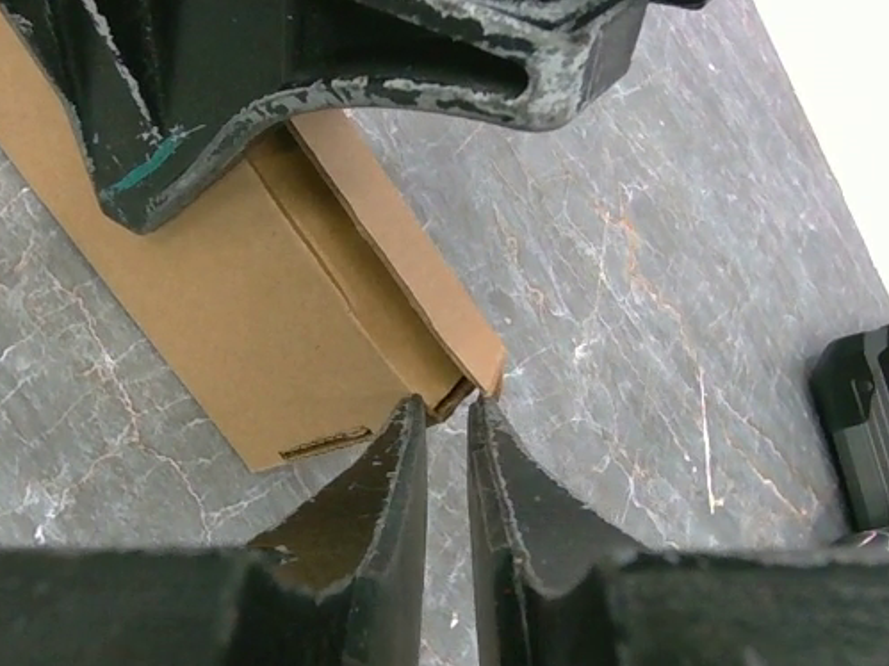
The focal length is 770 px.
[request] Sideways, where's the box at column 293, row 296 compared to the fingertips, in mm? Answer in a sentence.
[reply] The horizontal offset in the image from the tool tip to the box at column 293, row 296 is 30 mm left.
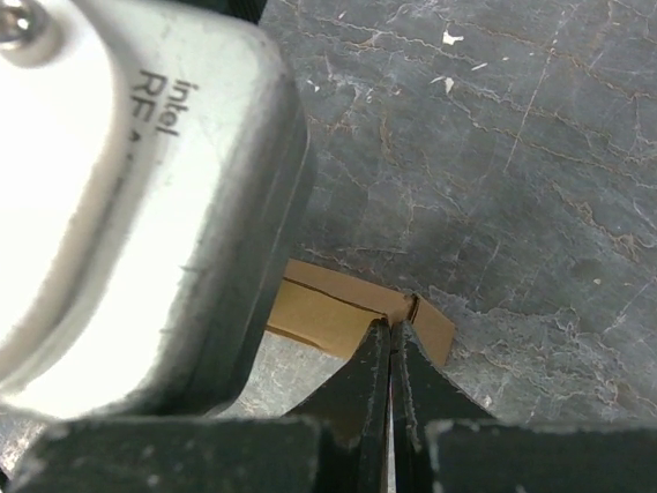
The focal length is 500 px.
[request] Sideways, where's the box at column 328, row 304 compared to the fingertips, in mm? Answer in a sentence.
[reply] The horizontal offset in the image from the tool tip to the box at column 328, row 304 is 19 mm left.
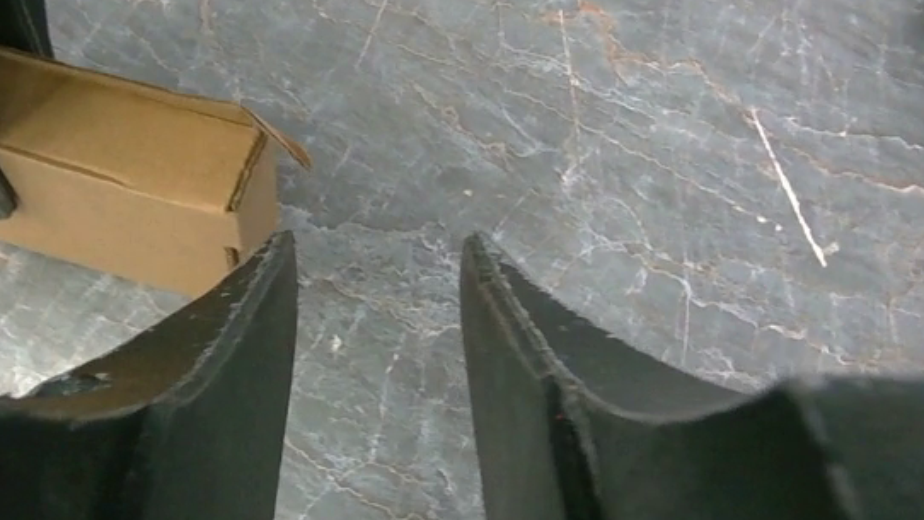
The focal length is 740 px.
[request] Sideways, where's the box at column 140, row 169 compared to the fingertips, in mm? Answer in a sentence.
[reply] The horizontal offset in the image from the tool tip to the box at column 140, row 169 is 57 mm left.
